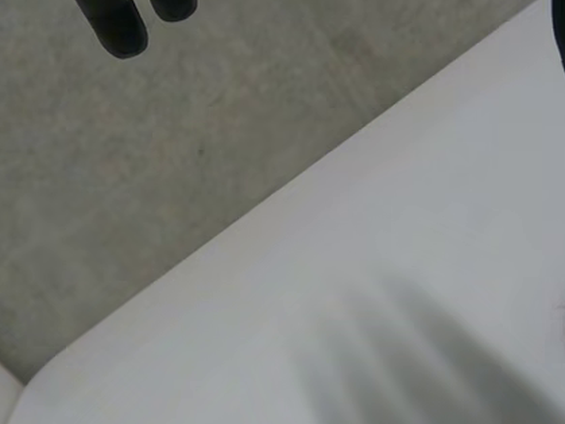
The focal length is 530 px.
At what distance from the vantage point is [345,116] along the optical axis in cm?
71.1

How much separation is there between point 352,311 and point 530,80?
30.2 cm

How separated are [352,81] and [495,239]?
423 mm

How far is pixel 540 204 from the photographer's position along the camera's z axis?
32.5 cm

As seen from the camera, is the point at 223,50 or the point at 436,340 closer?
the point at 436,340

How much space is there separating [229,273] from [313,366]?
0.239 meters

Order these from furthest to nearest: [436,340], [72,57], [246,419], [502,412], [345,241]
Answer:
[72,57] → [345,241] → [246,419] → [436,340] → [502,412]

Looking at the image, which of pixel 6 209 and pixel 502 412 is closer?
pixel 502 412

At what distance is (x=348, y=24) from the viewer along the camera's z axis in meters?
0.678

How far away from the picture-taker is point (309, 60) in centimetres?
68.2

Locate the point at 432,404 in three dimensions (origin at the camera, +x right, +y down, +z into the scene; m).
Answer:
(0.073, 0.093, 0.258)

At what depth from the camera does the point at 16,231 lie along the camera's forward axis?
2.216 ft

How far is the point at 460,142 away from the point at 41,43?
0.484 metres

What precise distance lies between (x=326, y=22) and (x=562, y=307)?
520 mm

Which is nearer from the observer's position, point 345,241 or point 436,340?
point 436,340

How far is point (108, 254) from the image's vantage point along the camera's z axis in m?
0.704

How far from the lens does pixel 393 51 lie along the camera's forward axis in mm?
699

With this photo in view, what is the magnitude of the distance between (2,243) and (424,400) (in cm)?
58.4

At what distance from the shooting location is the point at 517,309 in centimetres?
26.9

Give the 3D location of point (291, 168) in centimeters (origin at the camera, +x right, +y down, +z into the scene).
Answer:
(1.4, -6.0, 71.5)

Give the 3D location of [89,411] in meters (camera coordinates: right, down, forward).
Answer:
(-0.171, 0.177, 0.503)

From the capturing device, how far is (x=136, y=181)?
26.95 inches

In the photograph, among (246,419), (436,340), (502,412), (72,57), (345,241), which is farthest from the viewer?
(72,57)
